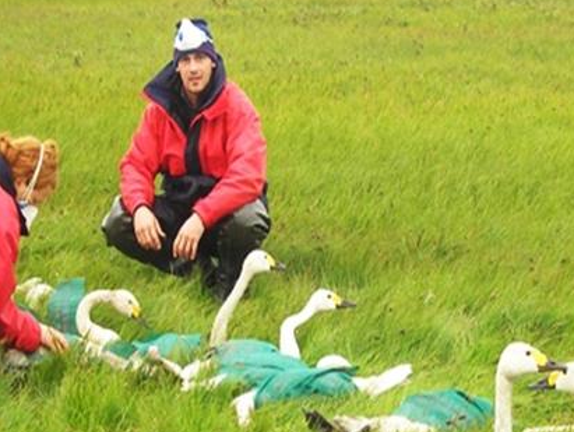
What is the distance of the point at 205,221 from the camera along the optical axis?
22.7 feet

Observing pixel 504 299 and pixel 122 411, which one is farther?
pixel 504 299

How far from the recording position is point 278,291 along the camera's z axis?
687 cm

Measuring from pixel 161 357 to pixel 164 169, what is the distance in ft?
6.89

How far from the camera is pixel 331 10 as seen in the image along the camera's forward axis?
2175cm

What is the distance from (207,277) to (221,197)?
570 mm

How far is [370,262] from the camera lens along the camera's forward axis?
23.9 ft

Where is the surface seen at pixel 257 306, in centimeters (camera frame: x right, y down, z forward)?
(-16, 49, 661)

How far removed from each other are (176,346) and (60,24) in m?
14.1

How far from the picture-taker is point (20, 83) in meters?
12.7

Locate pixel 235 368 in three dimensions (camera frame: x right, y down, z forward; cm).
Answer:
(-23, 67, 539)

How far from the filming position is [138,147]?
23.8 feet

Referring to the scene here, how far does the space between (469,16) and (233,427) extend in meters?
16.6

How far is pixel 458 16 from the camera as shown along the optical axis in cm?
2066

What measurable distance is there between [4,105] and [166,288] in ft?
16.1

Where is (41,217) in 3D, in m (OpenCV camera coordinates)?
(-1.62, 0.01, 8.19)

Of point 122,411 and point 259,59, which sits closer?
point 122,411

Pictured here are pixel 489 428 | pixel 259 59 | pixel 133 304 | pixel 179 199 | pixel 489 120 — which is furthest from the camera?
pixel 259 59

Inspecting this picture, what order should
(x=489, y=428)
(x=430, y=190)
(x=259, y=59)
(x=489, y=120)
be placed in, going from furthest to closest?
(x=259, y=59), (x=489, y=120), (x=430, y=190), (x=489, y=428)

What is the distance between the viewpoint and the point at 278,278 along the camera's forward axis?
7.12 meters

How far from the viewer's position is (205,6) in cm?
2235

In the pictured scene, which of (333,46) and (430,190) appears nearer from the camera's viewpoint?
(430,190)

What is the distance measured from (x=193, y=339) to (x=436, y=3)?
707 inches
